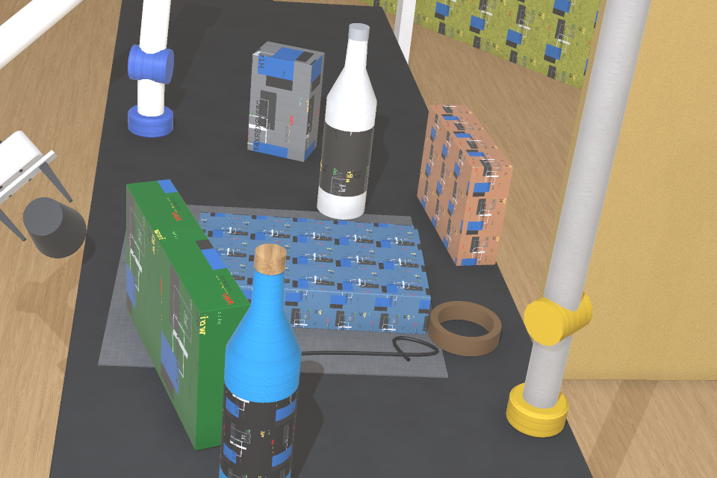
Q1. Point [715, 327] is further than the box @ [332, 269] by how much in feet?
A1. Roughly 4.5 feet

Q2. From where this photo was taken, how far away is the cup @ [54, 227] in feet?
A2. Roughly 4.8 feet

Q3. Depth reading at point [427, 288] in feet?
A3. Roughly 4.9 feet

Q4. Depth check: which is nearer the camera, point [379, 272] or point [424, 154]?
A4. Point [379, 272]

Q5. What distance separates point [282, 194] from the camera in feet?
A5. Roughly 6.0 feet

Q6. Depth reading at point [388, 149] in feet?
A6. Roughly 6.6 feet

Q7. Please tell me the depth of point [145, 169] as seen from the camera. Use feet.
A7. Roughly 6.1 feet

